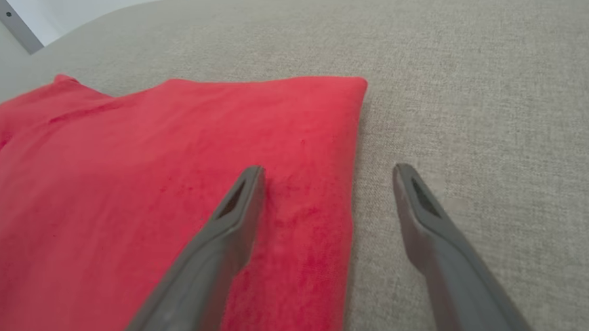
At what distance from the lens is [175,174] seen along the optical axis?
13.4 cm

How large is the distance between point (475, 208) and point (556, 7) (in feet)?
0.59

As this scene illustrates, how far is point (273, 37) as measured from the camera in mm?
260

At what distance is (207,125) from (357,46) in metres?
0.12

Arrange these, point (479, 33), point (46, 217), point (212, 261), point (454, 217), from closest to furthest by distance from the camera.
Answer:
point (212, 261)
point (454, 217)
point (46, 217)
point (479, 33)

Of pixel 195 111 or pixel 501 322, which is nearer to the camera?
pixel 501 322

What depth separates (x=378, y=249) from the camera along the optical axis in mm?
111

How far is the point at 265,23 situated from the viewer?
0.943 feet

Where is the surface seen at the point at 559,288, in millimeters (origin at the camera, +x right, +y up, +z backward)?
(78, -37, -84)

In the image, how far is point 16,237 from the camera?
0.14 metres

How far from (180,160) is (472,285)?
0.376ft

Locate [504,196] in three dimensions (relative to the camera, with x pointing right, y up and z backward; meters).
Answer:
(0.076, -0.011, -0.107)

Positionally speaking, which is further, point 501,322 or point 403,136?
point 403,136

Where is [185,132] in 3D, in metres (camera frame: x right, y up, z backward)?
(-0.047, 0.014, -0.149)

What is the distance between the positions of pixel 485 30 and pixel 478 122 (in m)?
0.09

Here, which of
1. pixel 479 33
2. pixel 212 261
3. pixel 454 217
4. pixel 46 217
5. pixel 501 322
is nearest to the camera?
pixel 501 322

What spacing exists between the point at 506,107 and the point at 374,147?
0.06 meters

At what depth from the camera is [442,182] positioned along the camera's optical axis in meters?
0.12

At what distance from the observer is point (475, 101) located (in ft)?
0.47

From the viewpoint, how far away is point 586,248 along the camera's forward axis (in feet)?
0.29

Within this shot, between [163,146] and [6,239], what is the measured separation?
0.232 feet

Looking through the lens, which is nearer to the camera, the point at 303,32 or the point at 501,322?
the point at 501,322

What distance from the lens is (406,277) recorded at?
102mm
